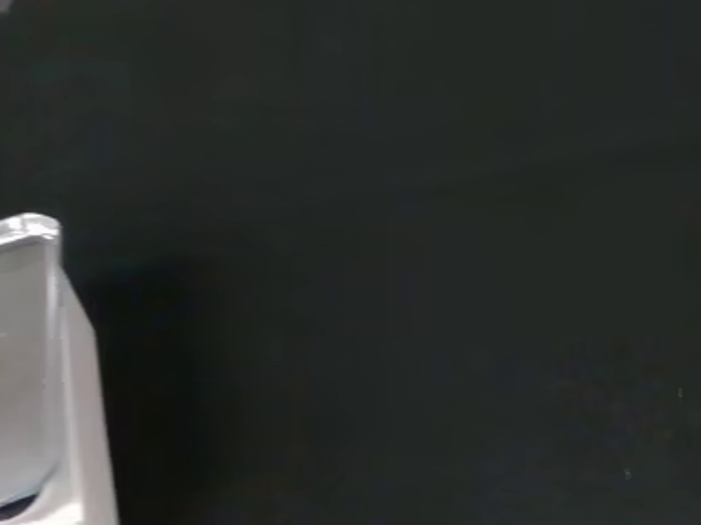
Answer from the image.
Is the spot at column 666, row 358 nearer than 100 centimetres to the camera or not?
Yep.

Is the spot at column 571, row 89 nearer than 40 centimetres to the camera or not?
Nope.

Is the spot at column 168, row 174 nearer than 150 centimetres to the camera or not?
Yep.

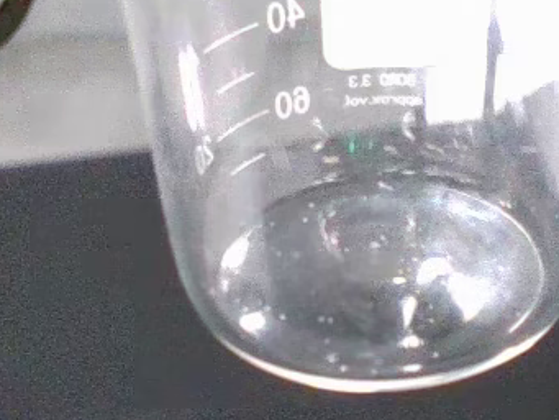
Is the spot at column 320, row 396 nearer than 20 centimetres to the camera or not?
Nope.

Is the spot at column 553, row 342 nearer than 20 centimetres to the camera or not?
Nope.

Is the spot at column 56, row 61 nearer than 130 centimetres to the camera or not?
Yep.

